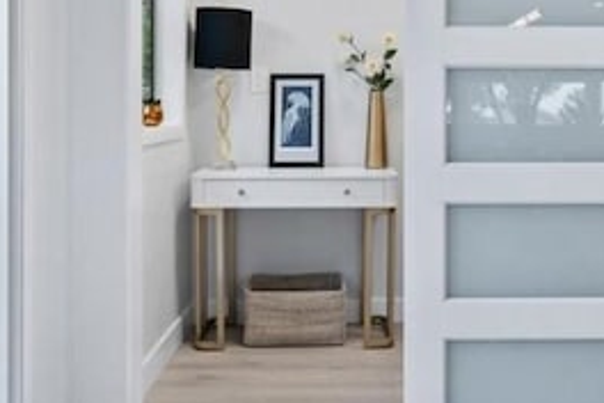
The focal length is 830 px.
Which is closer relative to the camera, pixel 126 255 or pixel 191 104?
pixel 126 255

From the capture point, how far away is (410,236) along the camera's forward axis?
2371 millimetres

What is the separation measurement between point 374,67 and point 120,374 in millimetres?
2034

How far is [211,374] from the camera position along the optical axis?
3.48 m

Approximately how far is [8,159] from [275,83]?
2084 millimetres

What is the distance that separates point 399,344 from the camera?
12.5 ft

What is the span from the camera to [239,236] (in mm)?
4118

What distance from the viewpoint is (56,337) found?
2.38 m

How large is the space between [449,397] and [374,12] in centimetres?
214

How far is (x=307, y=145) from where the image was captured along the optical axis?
4.03 m

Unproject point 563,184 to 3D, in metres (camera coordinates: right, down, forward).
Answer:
(0.74, -0.05, 2.33)

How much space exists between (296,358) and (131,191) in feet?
4.72

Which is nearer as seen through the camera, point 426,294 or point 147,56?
point 426,294

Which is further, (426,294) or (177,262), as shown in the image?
(177,262)

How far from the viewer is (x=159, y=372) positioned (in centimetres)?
349

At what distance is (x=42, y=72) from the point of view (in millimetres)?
2187

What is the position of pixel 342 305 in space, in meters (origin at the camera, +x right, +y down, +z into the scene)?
(0.18, 0.46, 3.81)

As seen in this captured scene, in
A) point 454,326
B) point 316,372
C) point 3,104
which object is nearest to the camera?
point 3,104

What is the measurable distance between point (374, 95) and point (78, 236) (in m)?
1.86

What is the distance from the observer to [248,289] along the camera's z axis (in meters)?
3.85

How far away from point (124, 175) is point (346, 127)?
5.84ft

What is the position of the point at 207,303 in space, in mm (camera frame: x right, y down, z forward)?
(-446, 474, 4110)

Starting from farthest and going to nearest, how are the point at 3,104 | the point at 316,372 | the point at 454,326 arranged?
the point at 316,372 → the point at 454,326 → the point at 3,104
